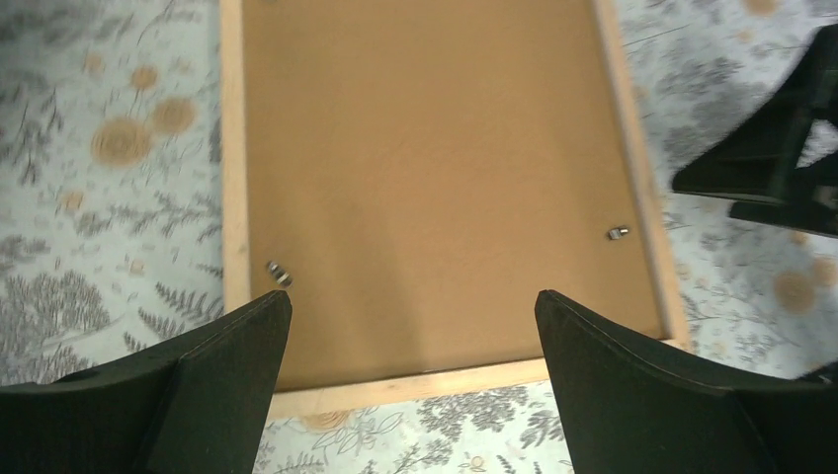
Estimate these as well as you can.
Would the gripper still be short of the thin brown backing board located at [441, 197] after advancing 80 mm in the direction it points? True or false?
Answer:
True
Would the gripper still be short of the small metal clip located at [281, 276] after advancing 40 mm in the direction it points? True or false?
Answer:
True
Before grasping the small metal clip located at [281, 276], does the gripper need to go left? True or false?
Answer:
True
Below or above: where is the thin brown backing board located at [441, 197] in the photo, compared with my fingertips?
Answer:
Above
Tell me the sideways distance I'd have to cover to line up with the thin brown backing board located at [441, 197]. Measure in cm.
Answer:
Right 2 cm
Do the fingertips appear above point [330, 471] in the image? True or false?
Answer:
True
